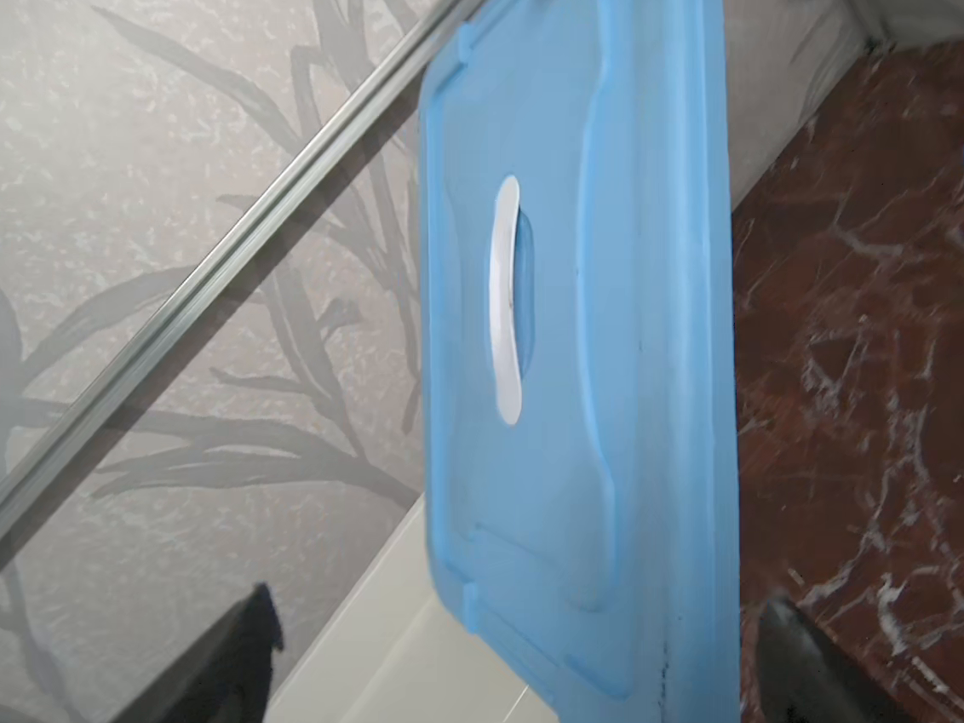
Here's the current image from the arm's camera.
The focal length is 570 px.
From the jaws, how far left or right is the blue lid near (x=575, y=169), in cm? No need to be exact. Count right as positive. 3
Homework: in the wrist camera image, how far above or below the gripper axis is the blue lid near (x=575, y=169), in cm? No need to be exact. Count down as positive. -3
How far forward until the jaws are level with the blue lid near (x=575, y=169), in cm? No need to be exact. 17
